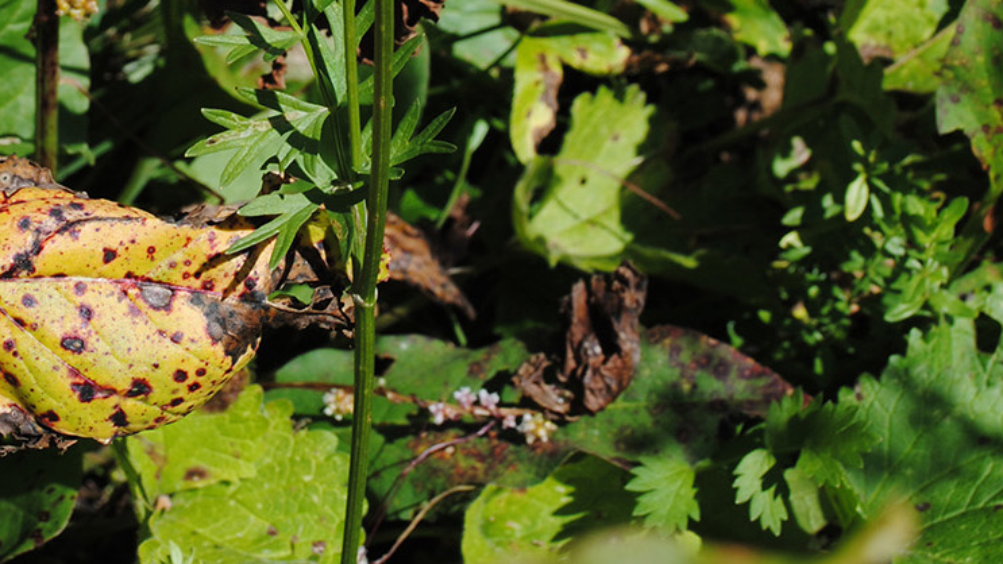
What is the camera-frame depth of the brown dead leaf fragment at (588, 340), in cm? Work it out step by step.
Edge pixels: (641, 273), (548, 413)
True span across the line of sight: about 2.3 cm
Apparent span = sqrt((641 - 548)^2 + (413 - 273)^2) = 168 px
Focal length: about 5000 px
Depth = focal length * true span / apparent span = 5000 * 2.3 / 168 = 68.5 cm
